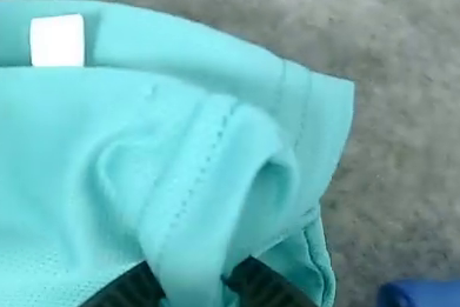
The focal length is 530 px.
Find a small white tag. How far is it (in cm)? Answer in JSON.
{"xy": [57, 38], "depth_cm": 12.5}
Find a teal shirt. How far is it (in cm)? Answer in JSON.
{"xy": [14, 182], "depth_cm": 12.4}
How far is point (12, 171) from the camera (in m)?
0.124
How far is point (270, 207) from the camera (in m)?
0.124
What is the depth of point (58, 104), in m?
0.122
